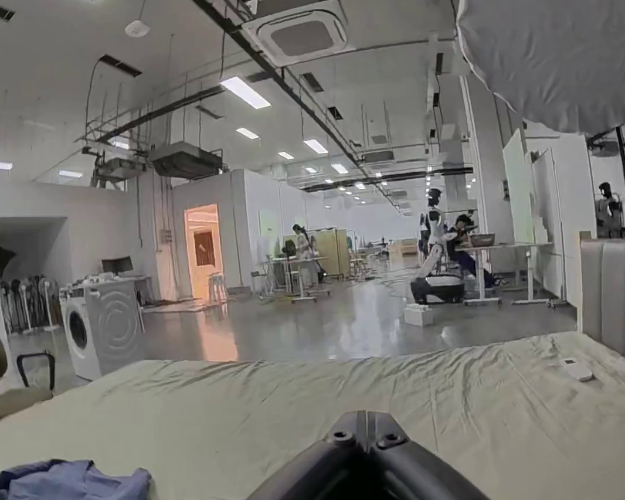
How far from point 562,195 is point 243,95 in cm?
457.2

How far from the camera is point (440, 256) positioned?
4.215 m

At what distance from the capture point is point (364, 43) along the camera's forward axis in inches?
236.70

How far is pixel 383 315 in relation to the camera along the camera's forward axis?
4.038m

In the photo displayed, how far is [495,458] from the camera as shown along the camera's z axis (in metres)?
0.452

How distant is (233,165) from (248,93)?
12.569 feet

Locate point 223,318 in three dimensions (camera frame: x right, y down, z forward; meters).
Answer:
(-1.477, 1.087, 5.252)

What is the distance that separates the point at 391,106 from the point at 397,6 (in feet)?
11.294

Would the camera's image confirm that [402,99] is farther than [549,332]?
Yes

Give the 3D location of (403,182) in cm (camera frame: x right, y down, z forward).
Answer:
(214.0, -166.2, 769.1)

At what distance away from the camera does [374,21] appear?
5.322 metres

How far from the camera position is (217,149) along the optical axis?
8.125 m

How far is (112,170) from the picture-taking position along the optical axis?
22.817 feet

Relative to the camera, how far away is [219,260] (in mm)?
7954

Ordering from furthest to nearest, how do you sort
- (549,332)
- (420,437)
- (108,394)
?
1. (549,332)
2. (108,394)
3. (420,437)

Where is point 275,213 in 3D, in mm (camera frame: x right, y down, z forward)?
(-959, -940, 8458)

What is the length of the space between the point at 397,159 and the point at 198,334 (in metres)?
6.245

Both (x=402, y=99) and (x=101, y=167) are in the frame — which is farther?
(x=402, y=99)

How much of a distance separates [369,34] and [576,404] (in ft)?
22.974

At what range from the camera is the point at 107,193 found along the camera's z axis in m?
7.188

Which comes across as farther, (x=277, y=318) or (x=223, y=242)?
(x=223, y=242)

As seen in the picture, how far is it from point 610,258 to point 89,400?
180.9cm

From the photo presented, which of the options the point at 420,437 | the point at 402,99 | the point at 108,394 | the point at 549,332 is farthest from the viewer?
the point at 402,99
